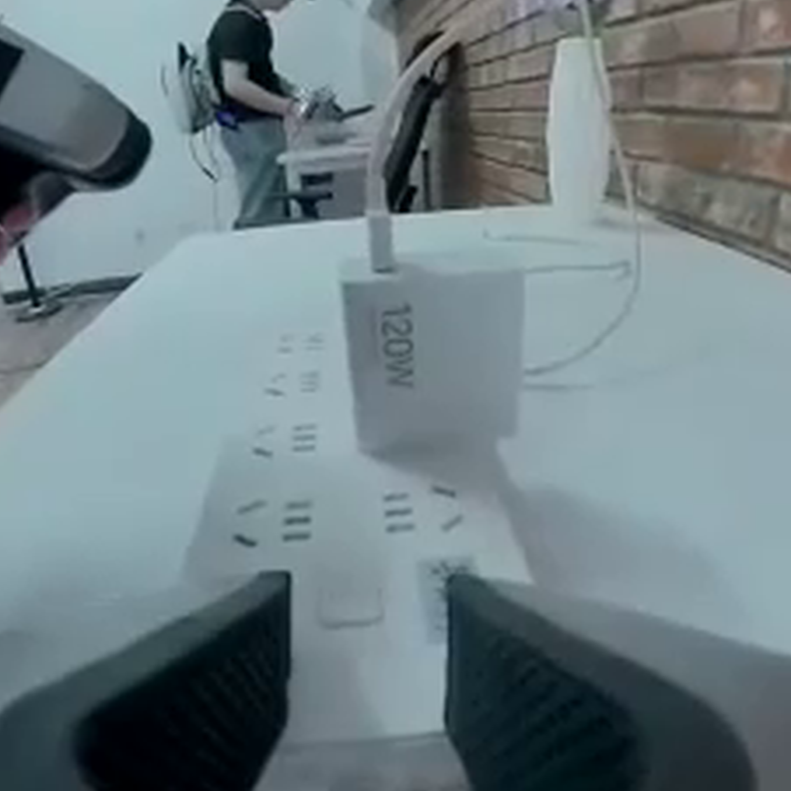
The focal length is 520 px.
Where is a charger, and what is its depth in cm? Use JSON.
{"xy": [428, 362], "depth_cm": 16.5}
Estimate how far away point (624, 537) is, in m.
0.167
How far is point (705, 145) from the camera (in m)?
0.493
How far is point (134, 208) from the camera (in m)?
2.808
